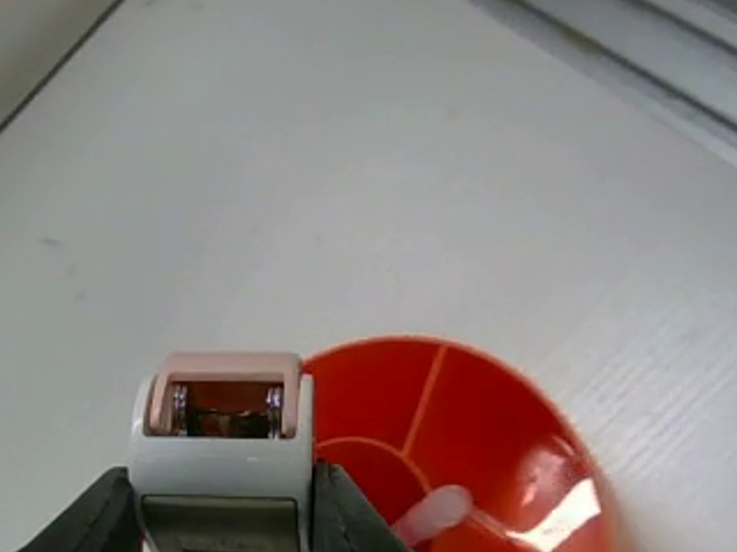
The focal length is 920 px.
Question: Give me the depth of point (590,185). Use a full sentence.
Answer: In this image, the depth of point (590,185) is roughly 42.6 cm.

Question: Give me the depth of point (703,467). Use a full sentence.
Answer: In this image, the depth of point (703,467) is roughly 35.5 cm.

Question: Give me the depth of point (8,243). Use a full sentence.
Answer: In this image, the depth of point (8,243) is roughly 57.1 cm.

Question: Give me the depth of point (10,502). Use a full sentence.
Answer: In this image, the depth of point (10,502) is roughly 47.9 cm.

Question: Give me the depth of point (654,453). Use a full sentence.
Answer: In this image, the depth of point (654,453) is roughly 36.4 cm.

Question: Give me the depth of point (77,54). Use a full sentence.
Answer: In this image, the depth of point (77,54) is roughly 62.5 cm.

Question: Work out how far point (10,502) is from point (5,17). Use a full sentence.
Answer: Taking depth into account, point (10,502) and point (5,17) are 32.4 cm apart.

